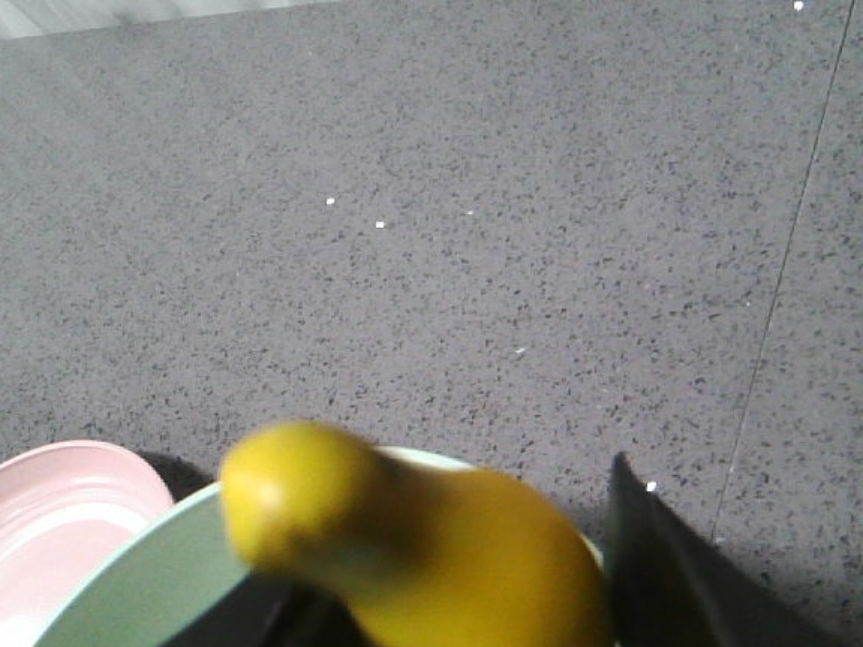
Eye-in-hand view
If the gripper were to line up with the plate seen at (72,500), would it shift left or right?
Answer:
To bring the tool in line with the plate seen at (72,500), nudge it left.
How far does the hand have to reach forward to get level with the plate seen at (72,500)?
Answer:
Moving straight along its axis, the tool tip reaches the level of the plate seen at (72,500) after 7.8 inches.
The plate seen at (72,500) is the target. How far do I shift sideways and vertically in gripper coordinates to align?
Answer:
Aligning the claw with the plate seen at (72,500) in the end effector's frame takes 7.4 inches left and 4.7 inches down.
